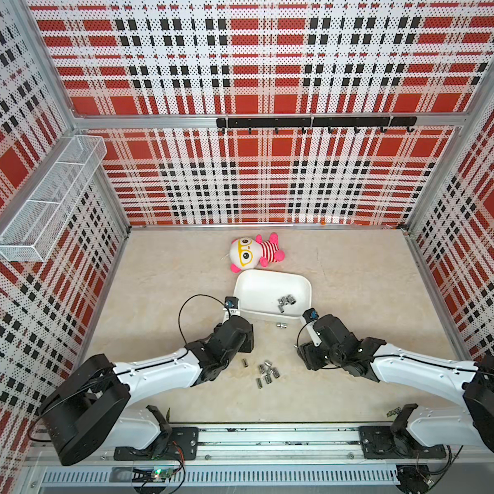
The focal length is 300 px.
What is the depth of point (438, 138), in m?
0.987
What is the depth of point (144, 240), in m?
1.226
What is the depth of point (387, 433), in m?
0.758
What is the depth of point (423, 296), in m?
1.028
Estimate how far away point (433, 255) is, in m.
1.136
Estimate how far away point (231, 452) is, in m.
0.746
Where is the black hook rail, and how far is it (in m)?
(248, 123), 0.898 m
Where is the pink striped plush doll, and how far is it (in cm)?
(245, 253), 105.3 cm
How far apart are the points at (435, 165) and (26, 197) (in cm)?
123.3
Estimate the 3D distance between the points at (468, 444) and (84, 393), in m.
0.648
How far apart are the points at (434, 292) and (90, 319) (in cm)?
120.4
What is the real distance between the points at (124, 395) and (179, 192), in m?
0.856
